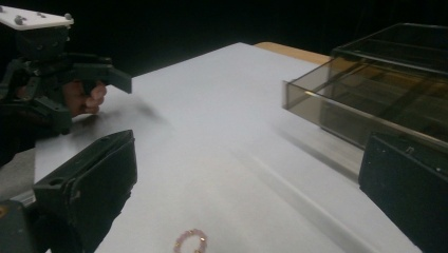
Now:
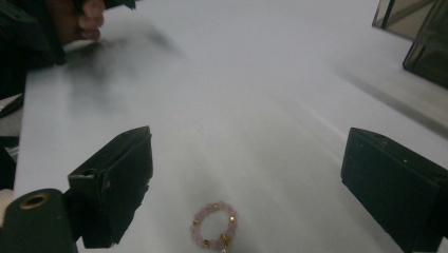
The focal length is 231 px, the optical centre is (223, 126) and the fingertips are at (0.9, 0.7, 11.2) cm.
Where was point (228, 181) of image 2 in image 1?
[200, 215]
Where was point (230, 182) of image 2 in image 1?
[201, 215]
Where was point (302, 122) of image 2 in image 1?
[254, 170]
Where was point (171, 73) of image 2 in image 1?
[157, 137]
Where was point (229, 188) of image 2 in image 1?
[201, 220]
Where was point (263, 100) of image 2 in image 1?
[225, 155]
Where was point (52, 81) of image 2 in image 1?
[59, 148]
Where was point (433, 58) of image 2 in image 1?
[336, 121]
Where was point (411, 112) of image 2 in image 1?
[324, 158]
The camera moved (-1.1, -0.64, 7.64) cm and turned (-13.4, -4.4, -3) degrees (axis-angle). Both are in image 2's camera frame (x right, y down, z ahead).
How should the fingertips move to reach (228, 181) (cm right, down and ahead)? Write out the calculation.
Same point in image 1: (200, 215)
Lens distortion: small
Corrected for the turn = (200, 215) rotated by (13.4, 4.4, 3) degrees = (216, 156)
Shift in y = 156 - 181 = -25 px
Pixels from centre = 156 - 126 = 30 px
Depth = (focal length · move down - pixels from centre · move ahead) / shift = (231 · (-0.64) - 30 · 7.64) / (-25) = (-147.84 - 229.2) / (-25) = -377.04 / (-25) = 15.1 cm
Right of the camera = (x - centre x) · depth / focal length = (228 - 223) · 15.1 / 231 = 0.3 cm
Down from the camera = (y - centre y) · depth / focal length = (181 - 126) · 15.1 / 231 = 3.6 cm
Offset = (right, down, depth) - fingertips = (0.3, 3.6, 15.1) - (0.9, 0.7, 11.2) = (-0.6, 2.9, 3.9) cm
Between the fingers? no
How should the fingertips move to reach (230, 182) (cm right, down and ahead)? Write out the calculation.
Same point in image 1: (201, 215)
Lens distortion: small
Corrected for the turn = (201, 215) rotated by (13.4, 4.4, 3) degrees = (217, 156)
Shift in y = 156 - 182 = -26 px
Pixels from centre = 156 - 126 = 30 px
Depth = (focal length · move down - pixels from centre · move ahead) / shift = (231 · (-0.64) - 30 · 7.64) / (-26) = (-147.84 - 229.2) / (-26) = -377.04 / (-26) = 14.5 cm
Right of the camera = (x - centre x) · depth / focal length = (230 - 223) · 14.5 / 231 = 0.4 cm
Down from the camera = (y - centre y) · depth / focal length = (182 - 126) · 14.5 / 231 = 3.5 cm
Offset = (right, down, depth) - fingertips = (0.4, 3.5, 14.5) - (0.9, 0.7, 11.2) = (-0.5, 2.8, 3.3) cm
Between the fingers? no
